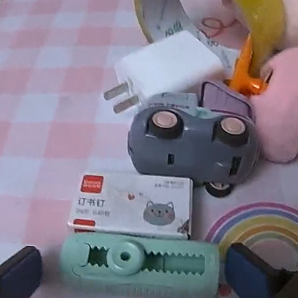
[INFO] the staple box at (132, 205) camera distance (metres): 0.161
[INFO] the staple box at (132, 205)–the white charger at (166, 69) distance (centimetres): 8.1
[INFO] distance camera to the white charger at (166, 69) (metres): 0.196
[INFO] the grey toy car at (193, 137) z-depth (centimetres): 15.4
